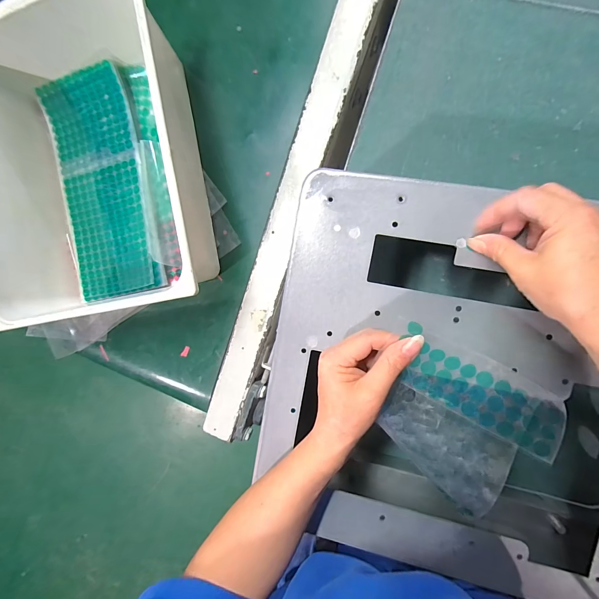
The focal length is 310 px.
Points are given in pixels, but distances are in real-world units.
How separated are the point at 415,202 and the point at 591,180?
26.1 centimetres

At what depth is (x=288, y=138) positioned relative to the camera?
0.406 meters

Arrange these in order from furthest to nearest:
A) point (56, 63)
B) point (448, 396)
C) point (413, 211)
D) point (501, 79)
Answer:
point (56, 63) > point (501, 79) > point (413, 211) > point (448, 396)

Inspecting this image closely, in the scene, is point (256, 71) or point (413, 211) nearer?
point (413, 211)

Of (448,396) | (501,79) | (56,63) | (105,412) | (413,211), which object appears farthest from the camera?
(105,412)

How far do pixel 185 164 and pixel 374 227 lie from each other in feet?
0.800

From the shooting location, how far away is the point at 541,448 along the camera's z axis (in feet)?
0.719

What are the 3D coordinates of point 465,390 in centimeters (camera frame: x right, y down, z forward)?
(12.6, 6.9, 23.5)

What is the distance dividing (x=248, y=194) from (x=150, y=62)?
16.7cm

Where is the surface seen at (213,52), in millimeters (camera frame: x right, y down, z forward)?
(-117, -338, 425)

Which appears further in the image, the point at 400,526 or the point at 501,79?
the point at 501,79

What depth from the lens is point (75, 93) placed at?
1.421 ft

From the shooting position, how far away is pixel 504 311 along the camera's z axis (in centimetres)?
26.1

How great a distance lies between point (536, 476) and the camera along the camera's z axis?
0.397 metres

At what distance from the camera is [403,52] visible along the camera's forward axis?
381 millimetres

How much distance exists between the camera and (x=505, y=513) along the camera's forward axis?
0.387 m

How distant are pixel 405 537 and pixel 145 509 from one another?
1.540 meters

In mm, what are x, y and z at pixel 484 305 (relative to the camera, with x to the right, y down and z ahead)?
(157, 5, 264)

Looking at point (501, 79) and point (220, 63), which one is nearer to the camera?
point (501, 79)

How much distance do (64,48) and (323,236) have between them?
1.392 feet

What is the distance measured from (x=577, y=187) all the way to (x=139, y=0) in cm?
52.2

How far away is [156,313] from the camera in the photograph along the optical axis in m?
0.457

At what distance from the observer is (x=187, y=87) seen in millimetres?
432
